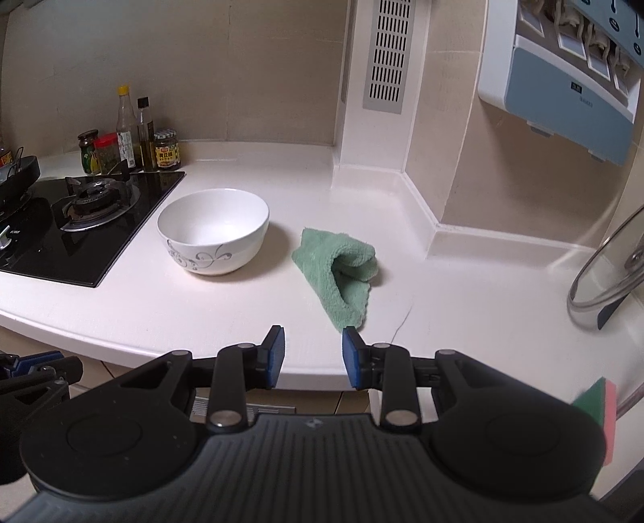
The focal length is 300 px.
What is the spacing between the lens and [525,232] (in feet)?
1.46

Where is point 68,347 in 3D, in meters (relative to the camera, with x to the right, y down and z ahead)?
(-0.324, 0.116, 0.288)

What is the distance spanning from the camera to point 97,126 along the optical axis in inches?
25.66

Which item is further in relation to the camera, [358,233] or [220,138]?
[220,138]

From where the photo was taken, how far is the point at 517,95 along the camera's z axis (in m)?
0.24

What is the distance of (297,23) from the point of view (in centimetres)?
53.6

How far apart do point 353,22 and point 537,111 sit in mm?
389

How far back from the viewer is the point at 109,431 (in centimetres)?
4.3

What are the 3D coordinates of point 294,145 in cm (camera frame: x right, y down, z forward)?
(-4.5, -29.0, 72.2)

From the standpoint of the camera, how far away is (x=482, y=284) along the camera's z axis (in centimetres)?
42.4

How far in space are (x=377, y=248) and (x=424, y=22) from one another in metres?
0.46

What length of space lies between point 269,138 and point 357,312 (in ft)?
1.82

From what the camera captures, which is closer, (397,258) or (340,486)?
(340,486)

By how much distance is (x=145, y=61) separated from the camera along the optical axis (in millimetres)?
561

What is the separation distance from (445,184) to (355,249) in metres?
0.20

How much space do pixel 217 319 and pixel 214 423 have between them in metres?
0.30

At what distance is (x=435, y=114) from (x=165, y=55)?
650mm

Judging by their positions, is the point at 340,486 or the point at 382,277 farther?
the point at 382,277

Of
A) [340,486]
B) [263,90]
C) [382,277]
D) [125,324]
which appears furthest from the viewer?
[263,90]

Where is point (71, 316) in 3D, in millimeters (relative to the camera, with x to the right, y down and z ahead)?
(-322, 76, 301)

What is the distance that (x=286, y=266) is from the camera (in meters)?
0.42

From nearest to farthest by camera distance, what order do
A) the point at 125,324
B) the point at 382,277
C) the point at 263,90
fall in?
the point at 125,324
the point at 382,277
the point at 263,90

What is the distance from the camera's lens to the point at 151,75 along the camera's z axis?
1.929 ft
